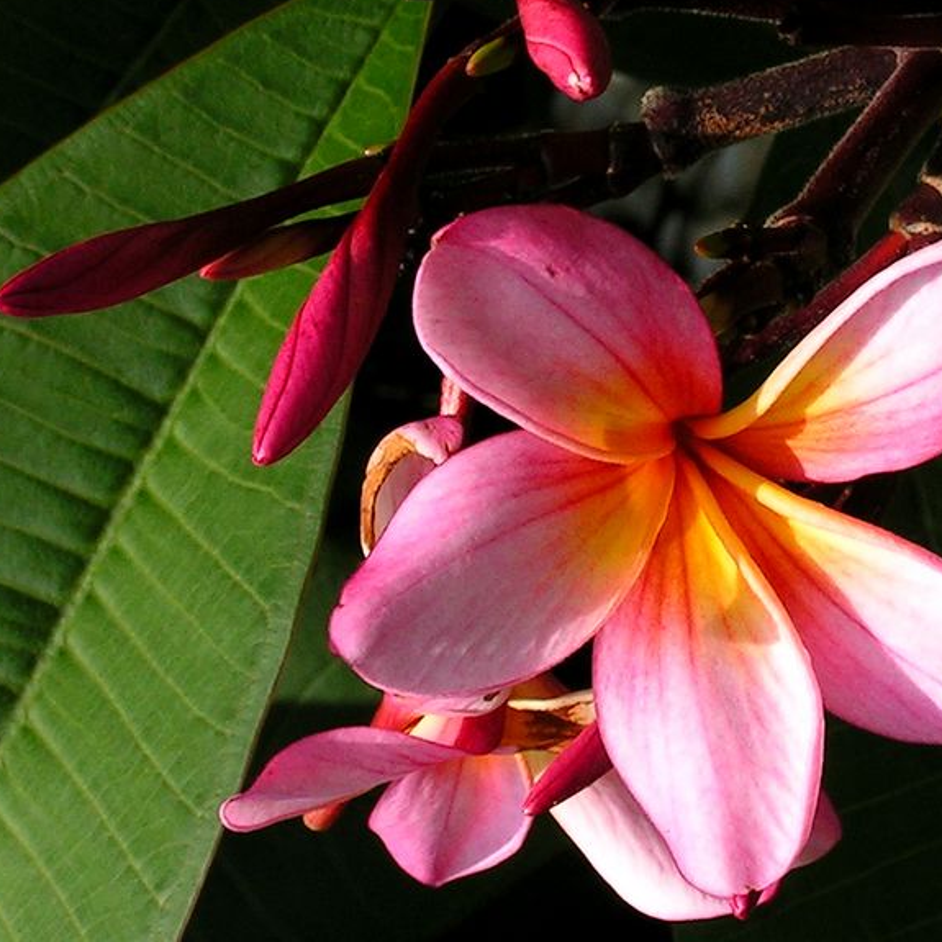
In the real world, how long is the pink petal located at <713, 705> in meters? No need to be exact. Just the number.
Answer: 0.05
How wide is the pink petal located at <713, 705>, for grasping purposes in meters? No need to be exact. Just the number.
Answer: 0.02
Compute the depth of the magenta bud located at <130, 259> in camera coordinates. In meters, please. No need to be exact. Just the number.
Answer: 0.31
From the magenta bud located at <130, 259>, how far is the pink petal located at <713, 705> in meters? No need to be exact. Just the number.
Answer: 0.08
